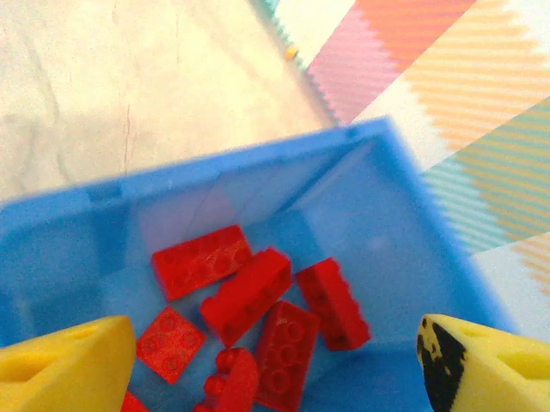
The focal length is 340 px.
Measured point to point, point [49, 44] and the red bricks @ [249, 293] are 10 in apart.
From where the picture was taken, the red bricks @ [249, 293] are about 8 in away.
From where the picture was taken, point [296, 73] is about 15 in away.
Seen from the camera, point [38, 129] lies at a depth of 9 in.
The distance from the camera to point [464, 239] minus the distance to point [283, 282] comes out to 3 in.
